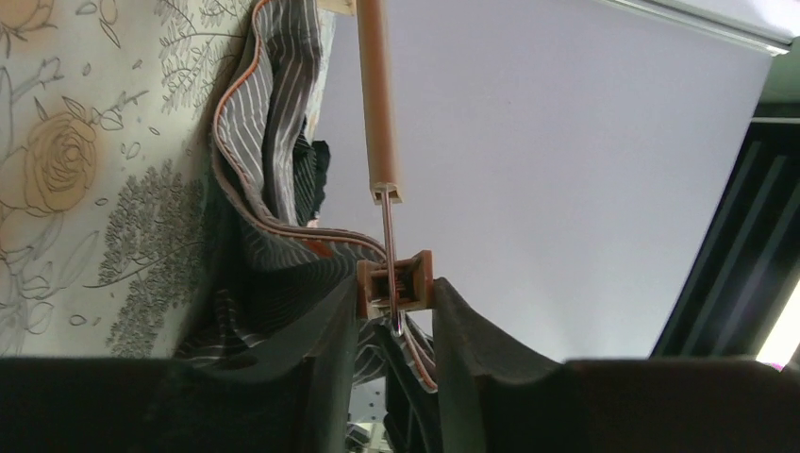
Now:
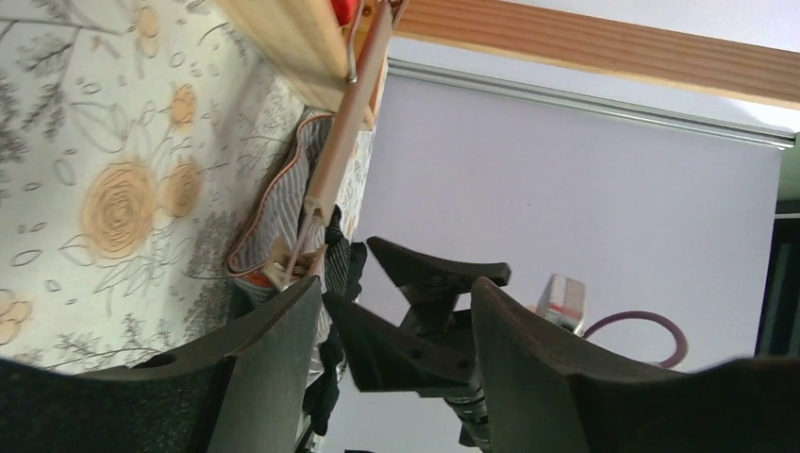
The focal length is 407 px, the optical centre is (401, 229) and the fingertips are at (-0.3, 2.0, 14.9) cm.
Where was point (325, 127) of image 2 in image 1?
[294, 10]
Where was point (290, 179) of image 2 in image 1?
[246, 96]
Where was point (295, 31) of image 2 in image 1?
out of view
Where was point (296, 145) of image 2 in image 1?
[253, 41]
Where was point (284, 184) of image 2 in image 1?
[238, 104]
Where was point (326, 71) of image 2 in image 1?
out of view
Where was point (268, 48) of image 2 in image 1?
out of view
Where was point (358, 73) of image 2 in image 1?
out of view
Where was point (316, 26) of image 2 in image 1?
out of view
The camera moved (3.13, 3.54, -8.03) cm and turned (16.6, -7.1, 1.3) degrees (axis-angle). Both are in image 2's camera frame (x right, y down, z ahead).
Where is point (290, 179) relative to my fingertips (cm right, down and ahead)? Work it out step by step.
Match in image 1: (246, 96)
Lens distortion: small
Without the rotation = (246, 96) rotated by (-16.6, 7.1, -1.3) degrees = (306, 224)
Shift in y = 224 − 179 = 45 px
Pixels from centre = 224 − 229 = -5 px
Depth = (focal length × move down − pixels from centre × move ahead) ÷ shift = (407 × 3.54 − (-5) × (-8.03)) ÷ 45 = (1440.78 − 40.15) ÷ 45 = 1400.63 ÷ 45 = 31.1 cm
Right of the camera = (x − centre x) × depth ÷ focal length = (290 − 401) × 31.1 ÷ 407 = -8.5 cm
Down from the camera = (y − centre y) × depth ÷ focal length = (179 − 229) × 31.1 ÷ 407 = -3.8 cm
Offset = (right, down, depth) − fingertips = (-8.5, -3.8, 31.1) − (-0.3, 2.0, 14.9) = (-8.2, -5.8, 16.2) cm
If I closed now, would that point be between the fingertips? no
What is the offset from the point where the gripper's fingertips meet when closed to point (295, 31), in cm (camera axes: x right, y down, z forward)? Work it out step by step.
Match in image 1: out of view, so can't triangulate
Depth by eye ≈ 20.2 cm
Right of the camera = (x − centre x) × depth ÷ focal length = (295 − 401) × 20.2 ÷ 407 = -5.3 cm
Down from the camera = (y − centre y) × depth ÷ focal length = (31 − 229) × 20.2 ÷ 407 = -9.8 cm
Offset = (right, down, depth) − fingertips = (-5.3, -9.8, 20.2) − (-0.3, 2.0, 14.9) = (-5.0, -11.8, 5.3) cm
If I closed now, would that point be between the fingertips? no
